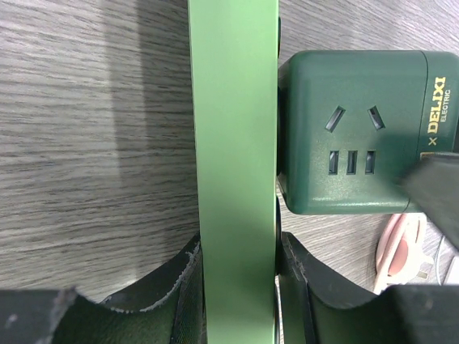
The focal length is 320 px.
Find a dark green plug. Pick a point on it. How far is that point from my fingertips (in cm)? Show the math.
Where the fingertips would meet: at (245, 235), depth ≈ 14.9 cm
Dark green plug: at (362, 113), depth ≈ 10.7 cm
Forward = object depth − fingertip depth = 10.7 − 14.9 = -4.2 cm
Right of the fingertips ≈ 4.0 cm
Down from the fingertips ≈ -4.6 cm
Straight-line distance = √(forward² + right² + down²) = √((-4.2)² + 4.0² + (-4.6)²) = 7.4 cm
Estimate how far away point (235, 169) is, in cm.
11.1
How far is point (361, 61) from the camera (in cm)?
10.3
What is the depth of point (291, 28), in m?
0.174
